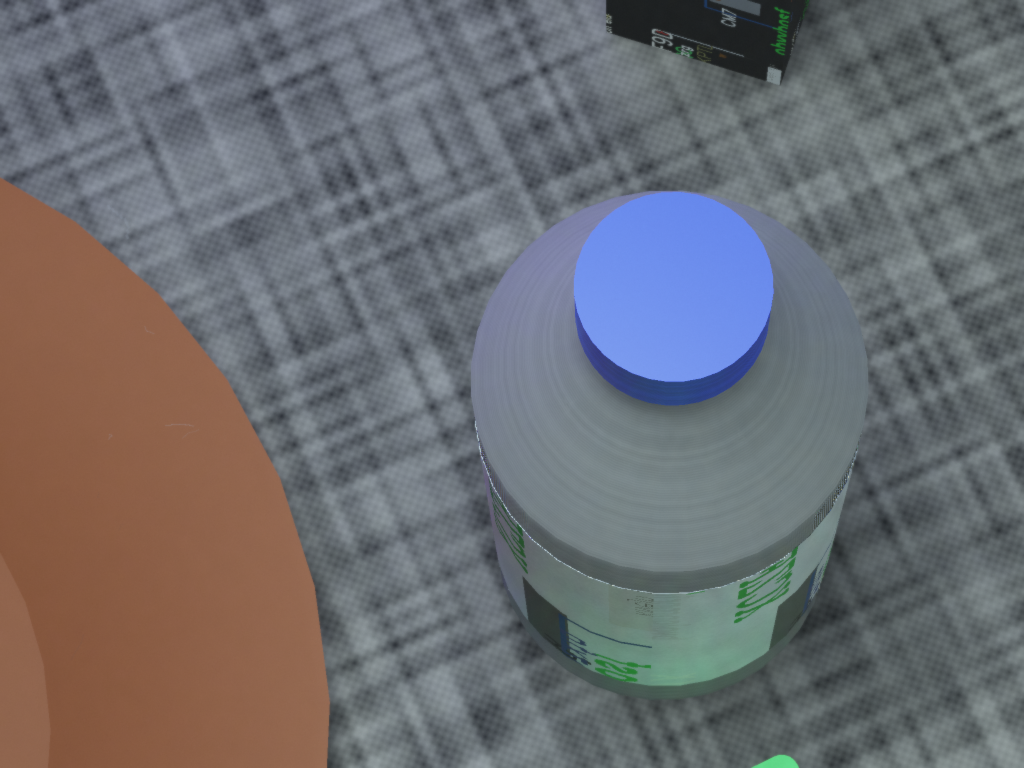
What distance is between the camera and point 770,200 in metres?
0.657

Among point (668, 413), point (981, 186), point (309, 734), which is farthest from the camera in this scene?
point (981, 186)

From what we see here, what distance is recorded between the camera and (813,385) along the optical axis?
514 millimetres

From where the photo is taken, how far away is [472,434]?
0.645 m

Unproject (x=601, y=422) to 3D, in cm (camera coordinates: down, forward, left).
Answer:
(0.6, 50.4, -1.4)

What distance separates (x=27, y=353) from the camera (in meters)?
0.641

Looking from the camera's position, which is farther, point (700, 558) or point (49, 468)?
point (49, 468)

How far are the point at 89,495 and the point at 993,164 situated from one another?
7.68 inches

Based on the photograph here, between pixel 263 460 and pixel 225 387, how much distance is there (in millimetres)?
17

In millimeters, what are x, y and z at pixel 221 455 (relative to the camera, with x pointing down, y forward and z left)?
(14, 631, 57)

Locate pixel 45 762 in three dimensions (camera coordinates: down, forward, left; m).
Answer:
(0.074, 0.625, 0.091)

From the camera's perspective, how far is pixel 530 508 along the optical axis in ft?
1.718

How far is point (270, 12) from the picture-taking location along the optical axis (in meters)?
0.672

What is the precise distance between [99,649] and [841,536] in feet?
0.484

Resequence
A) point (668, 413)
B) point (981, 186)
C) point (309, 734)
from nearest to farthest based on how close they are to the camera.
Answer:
point (668, 413) → point (309, 734) → point (981, 186)

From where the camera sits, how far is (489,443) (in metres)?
0.527

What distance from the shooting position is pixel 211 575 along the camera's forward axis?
2.053 feet

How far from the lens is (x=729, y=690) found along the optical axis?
629 millimetres

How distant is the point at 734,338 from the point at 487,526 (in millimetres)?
167

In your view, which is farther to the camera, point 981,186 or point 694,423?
point 981,186

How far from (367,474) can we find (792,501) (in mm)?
145

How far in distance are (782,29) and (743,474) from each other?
15.2 cm

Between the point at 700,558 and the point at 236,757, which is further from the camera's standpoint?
the point at 236,757
